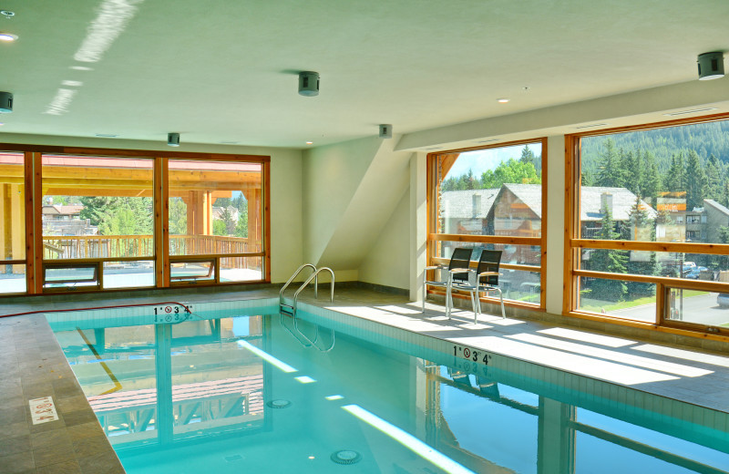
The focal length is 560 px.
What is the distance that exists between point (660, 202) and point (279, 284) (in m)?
6.95

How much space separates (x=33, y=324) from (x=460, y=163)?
20.4ft

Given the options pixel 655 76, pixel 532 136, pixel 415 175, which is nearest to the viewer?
pixel 655 76

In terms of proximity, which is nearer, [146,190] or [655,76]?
[655,76]

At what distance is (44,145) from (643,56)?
8666 millimetres

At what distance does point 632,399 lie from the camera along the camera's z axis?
175 inches

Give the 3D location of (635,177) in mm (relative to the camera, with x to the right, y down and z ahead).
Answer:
(3043, -670, 6328)

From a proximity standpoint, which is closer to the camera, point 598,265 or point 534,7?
point 534,7

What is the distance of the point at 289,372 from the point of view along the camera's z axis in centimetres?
586

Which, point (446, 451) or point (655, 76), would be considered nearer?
point (446, 451)

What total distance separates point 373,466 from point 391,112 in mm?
4245

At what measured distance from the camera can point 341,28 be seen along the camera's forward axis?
3582 millimetres

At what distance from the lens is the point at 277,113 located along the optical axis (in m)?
6.71

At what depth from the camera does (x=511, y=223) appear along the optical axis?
7742 mm

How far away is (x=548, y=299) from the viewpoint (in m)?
7.12

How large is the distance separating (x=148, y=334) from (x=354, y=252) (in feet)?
13.5

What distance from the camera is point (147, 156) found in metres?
9.73

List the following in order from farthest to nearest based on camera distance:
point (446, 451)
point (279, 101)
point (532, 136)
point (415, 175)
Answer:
point (415, 175) → point (532, 136) → point (279, 101) → point (446, 451)

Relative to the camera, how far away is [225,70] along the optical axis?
4652mm

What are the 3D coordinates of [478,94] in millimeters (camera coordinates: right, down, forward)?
(1139, -1420, 5613)

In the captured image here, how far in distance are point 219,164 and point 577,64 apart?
7456 mm

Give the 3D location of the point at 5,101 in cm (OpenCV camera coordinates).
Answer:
(-358, -135, 561)

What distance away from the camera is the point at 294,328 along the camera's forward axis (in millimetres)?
8086
